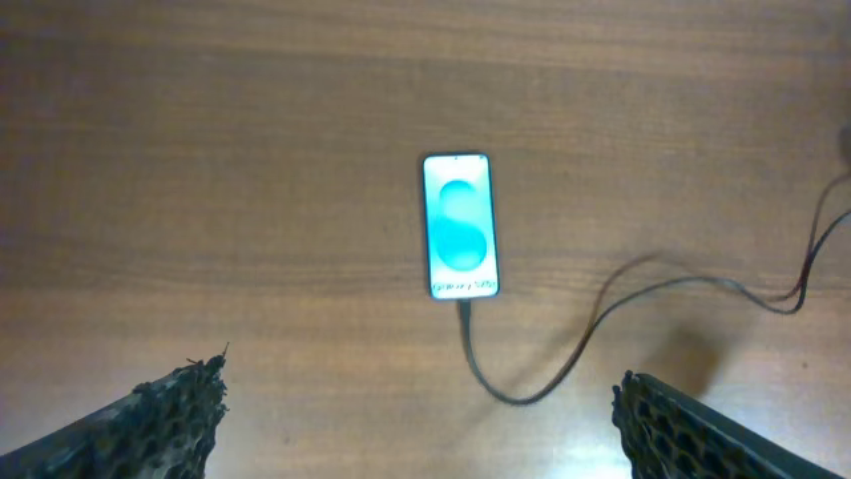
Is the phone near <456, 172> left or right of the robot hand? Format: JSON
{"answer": "right"}

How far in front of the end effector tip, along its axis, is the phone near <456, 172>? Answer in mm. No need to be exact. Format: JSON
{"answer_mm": 400}

